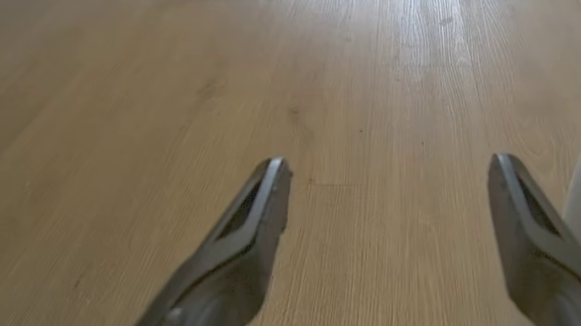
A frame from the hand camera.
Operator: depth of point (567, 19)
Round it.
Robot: 89 cm
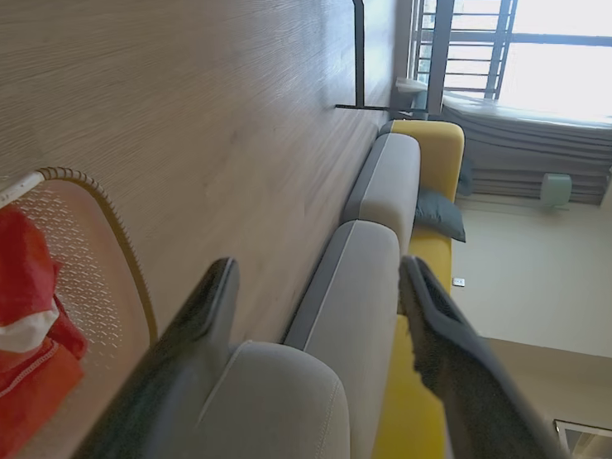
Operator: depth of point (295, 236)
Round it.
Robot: 144 cm
